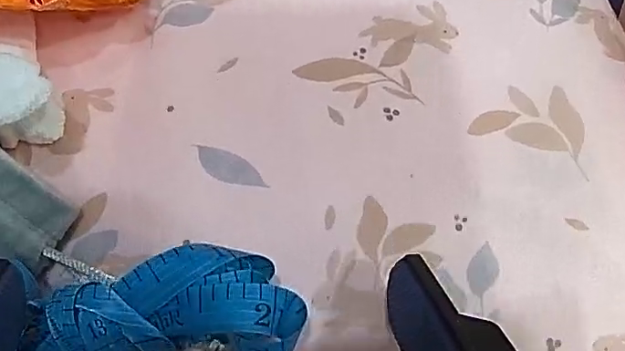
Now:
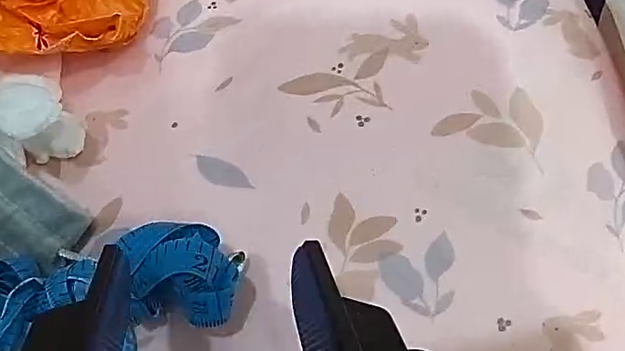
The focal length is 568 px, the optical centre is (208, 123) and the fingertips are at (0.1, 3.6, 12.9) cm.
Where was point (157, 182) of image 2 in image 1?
[152, 176]
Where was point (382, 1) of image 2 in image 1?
out of view
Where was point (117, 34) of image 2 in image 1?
out of view
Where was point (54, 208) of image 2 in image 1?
[39, 198]
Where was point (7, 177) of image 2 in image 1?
out of view
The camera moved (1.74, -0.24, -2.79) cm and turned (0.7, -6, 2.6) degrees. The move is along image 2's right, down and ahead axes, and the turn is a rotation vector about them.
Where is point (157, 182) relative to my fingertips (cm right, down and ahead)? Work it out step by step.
Match in image 1: (152, 176)
Lens distortion: small
Without the rotation = (152, 176) rotated by (-0.7, 6, -2.6) degrees = (214, 184)
Parallax in x = 214 - 157 = 57 px
Pixels from centre = 214 - 208 = 6 px
Depth = (focal length × move right - pixels from centre × move ahead) / parallax = (568 × 1.74 - 6 × (-2.79)) / 57 = (988.32 - (-16.74)) / 57 = 1005.06 / 57 = 17.6 cm
Right of the camera = (x - centre x) × depth / focal length = (157 - 208) × 17.6 / 568 = -1.6 cm
Down from the camera = (y - centre y) × depth / focal length = (182 - 123) × 17.6 / 568 = 1.8 cm
From the fingertips = (right, down, depth) - fingertips = (-1.6, 1.8, 17.6) - (0.1, 3.6, 12.9) = (-1.7, -1.8, 4.7) cm
Between the fingers? no
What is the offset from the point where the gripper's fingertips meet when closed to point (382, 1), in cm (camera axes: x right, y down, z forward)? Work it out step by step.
Match in image 1: out of view, so can't triangulate
Estimated depth ≈ 19.4 cm
Right of the camera ≈ 6.3 cm
Down from the camera ≈ -4.4 cm
From the fingertips = (right, down, depth) - fingertips = (6.3, -4.4, 19.4) - (0.1, 3.6, 12.9) = (6.2, -8.0, 6.5) cm
Between the fingers? no
